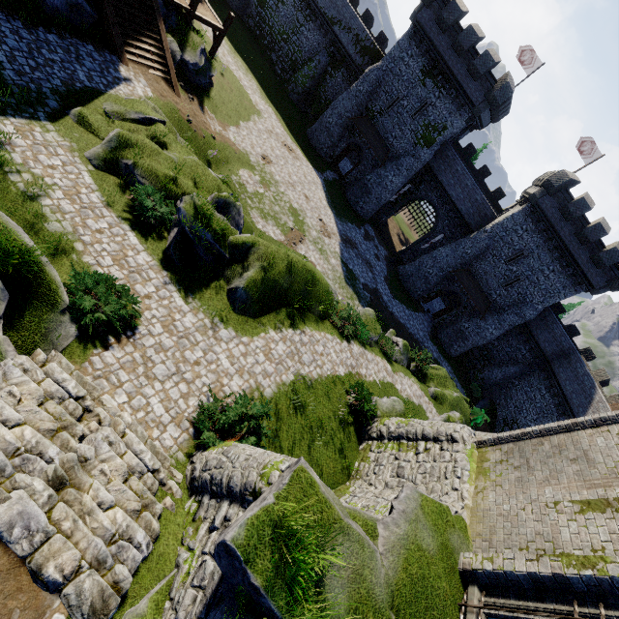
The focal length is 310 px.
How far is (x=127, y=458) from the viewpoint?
23.7 feet

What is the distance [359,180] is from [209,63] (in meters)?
18.6

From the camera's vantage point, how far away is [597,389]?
1128 inches

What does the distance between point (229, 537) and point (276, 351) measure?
8.28m

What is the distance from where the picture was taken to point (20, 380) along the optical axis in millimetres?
6438

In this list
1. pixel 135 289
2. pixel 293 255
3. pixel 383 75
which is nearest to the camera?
pixel 135 289

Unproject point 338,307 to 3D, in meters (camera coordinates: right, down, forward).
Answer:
(1.79, -0.15, 18.80)

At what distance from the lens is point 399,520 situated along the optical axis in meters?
7.44

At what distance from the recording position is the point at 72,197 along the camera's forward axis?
10.5 meters

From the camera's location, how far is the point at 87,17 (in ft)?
48.3

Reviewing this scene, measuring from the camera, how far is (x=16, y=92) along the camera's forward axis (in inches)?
431

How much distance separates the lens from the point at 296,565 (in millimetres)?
4871

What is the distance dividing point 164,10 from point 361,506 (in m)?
27.6

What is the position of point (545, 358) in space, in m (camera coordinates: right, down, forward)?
(25.41, 5.25, 33.25)

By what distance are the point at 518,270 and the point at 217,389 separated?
32546 millimetres

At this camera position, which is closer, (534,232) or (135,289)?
(135,289)

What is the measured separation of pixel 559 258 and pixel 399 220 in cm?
2635

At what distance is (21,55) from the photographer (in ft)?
39.2

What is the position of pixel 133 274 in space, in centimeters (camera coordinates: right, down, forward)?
(-596, -120, 1051)

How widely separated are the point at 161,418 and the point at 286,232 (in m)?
17.0

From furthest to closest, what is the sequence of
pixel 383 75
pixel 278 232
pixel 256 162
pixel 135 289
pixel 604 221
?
pixel 383 75 → pixel 604 221 → pixel 256 162 → pixel 278 232 → pixel 135 289

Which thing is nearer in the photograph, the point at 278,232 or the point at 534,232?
the point at 278,232

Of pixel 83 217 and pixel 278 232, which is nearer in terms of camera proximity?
pixel 83 217
